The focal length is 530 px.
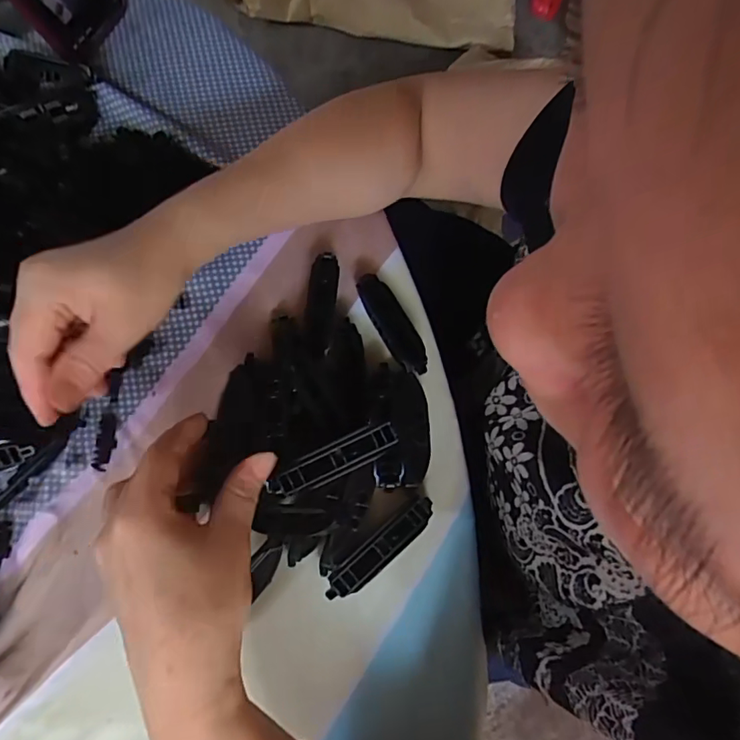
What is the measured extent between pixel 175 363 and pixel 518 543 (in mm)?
253

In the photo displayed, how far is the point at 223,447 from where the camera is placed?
1.095 feet

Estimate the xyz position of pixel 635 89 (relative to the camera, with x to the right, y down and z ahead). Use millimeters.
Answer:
(60, -63, 120)

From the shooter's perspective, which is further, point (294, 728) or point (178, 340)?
point (178, 340)

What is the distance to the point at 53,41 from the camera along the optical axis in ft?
1.368

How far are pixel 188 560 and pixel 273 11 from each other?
5.218 feet

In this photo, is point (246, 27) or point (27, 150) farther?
point (246, 27)

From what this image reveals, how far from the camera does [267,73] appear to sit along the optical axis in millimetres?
435

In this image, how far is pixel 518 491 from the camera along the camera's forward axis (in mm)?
300

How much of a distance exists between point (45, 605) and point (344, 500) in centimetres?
19.2

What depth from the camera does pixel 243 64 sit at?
431 millimetres

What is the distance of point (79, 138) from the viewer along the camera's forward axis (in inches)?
15.91

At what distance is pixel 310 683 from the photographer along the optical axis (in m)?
0.315

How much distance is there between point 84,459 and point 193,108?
280 mm

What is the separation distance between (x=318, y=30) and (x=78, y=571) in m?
1.537

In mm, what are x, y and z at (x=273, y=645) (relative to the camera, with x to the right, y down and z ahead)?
(-59, 167, 321)

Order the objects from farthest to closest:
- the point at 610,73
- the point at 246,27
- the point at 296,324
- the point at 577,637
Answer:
the point at 246,27
the point at 296,324
the point at 577,637
the point at 610,73

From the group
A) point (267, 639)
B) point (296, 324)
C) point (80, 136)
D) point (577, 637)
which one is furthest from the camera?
point (80, 136)

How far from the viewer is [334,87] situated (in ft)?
4.762

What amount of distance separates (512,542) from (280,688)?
0.164 m

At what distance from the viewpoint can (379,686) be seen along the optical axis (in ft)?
1.037

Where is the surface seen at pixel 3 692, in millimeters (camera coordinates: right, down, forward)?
(-212, 187, 306)
